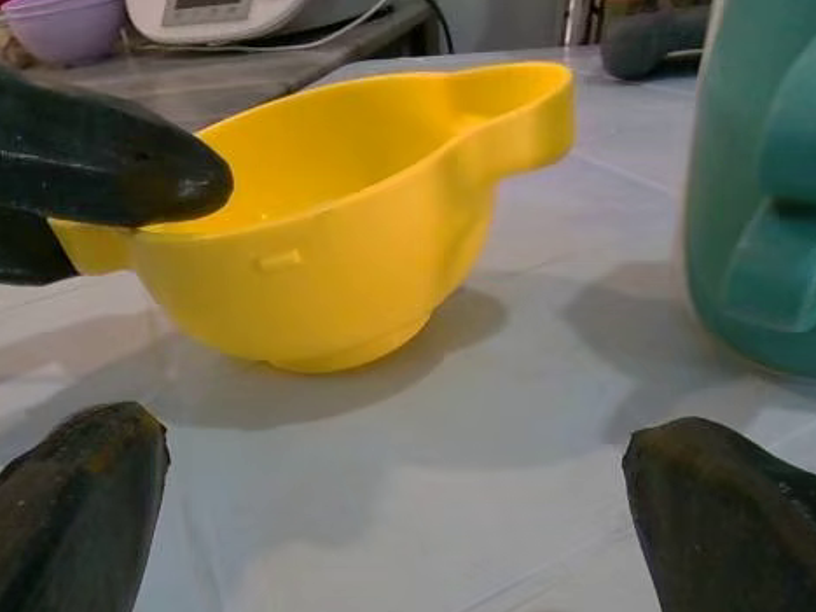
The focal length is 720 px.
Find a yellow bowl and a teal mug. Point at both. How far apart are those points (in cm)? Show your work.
Yellow bowl: pixel (353, 222), depth ≈ 15.8 cm
Teal mug: pixel (788, 198), depth ≈ 13.5 cm
Gap in the image plane ≈ 8.2 cm
Depth gap = 15.8 - 13.5 = 2.3 cm
Total distance = sqrt(gap in the image plane^2 + depth gap^2) = sqrt(8.2^2 + 2.3^2) = 8.5 cm
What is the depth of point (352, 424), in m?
0.20
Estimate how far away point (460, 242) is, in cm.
18.0
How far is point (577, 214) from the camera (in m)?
0.29
